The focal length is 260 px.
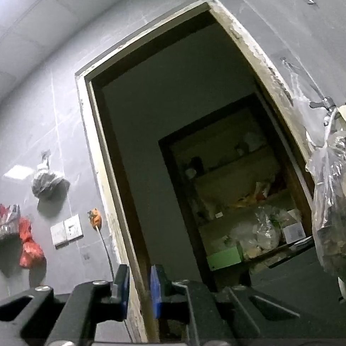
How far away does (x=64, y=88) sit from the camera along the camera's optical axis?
1238 mm

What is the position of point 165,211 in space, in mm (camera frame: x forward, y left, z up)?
(2132, 54, -314)

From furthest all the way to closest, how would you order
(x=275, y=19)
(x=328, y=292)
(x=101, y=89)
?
(x=101, y=89), (x=328, y=292), (x=275, y=19)

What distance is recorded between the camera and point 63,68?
4.224ft

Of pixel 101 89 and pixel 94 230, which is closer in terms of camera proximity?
pixel 94 230

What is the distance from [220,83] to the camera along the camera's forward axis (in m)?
2.20

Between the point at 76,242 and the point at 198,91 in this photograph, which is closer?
the point at 76,242

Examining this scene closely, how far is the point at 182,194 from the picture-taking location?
2.20 m

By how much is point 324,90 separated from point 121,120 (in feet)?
6.48

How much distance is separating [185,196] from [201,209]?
0.558 ft

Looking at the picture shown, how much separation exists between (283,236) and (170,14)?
164.4 centimetres

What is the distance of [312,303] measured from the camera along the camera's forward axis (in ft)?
3.01

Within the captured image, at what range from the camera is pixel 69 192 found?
1.06 metres

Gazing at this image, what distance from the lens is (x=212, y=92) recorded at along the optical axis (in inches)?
87.42

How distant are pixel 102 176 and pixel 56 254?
394 mm

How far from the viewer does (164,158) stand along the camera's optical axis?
90.87 inches

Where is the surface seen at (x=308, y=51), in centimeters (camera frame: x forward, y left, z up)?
(65.1, -40.6, 37.0)
